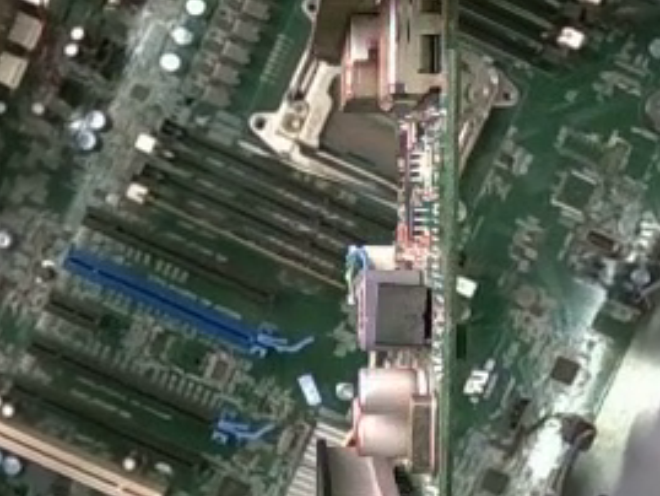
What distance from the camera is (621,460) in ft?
1.471

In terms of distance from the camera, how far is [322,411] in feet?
1.401

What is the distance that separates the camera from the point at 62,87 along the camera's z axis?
1.369 ft

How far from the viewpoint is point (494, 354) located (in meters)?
0.429

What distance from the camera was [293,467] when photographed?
427 millimetres

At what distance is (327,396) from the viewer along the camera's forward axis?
1.401ft

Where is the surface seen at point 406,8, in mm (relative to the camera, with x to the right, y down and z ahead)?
(10, -31, 128)

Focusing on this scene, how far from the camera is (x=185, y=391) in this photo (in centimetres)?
42.5

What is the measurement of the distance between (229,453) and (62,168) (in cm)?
14.5

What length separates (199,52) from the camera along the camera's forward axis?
423mm

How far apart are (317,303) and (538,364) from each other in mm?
102

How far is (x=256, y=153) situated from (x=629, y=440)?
21.7 cm

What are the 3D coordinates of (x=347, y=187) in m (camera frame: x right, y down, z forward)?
(0.007, -0.026, 0.425)

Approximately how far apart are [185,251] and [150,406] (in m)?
0.070

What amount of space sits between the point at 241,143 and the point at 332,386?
11.3cm

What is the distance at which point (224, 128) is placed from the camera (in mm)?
425

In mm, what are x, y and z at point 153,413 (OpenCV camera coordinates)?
(-78, 74, 425)

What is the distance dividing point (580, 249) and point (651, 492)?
12.2 centimetres
